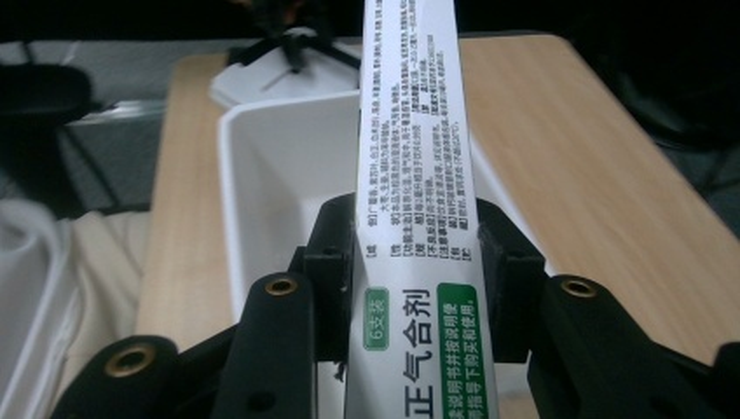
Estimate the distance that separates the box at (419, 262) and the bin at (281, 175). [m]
My estimate is 0.282 metres.
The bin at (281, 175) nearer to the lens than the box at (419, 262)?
nope
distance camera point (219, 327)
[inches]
I'd estimate 12.4 inches.
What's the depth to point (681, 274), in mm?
It's about 375 millimetres away.
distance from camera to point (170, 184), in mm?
Looks like 397 millimetres.
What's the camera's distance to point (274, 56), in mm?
Roughly 491 millimetres from the viewpoint.
